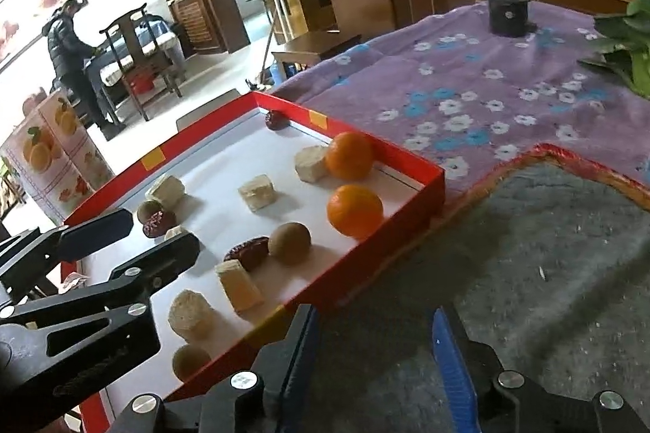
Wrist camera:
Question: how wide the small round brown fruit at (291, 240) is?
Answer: ~25mm.

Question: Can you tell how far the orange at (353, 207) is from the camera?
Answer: ~196mm.

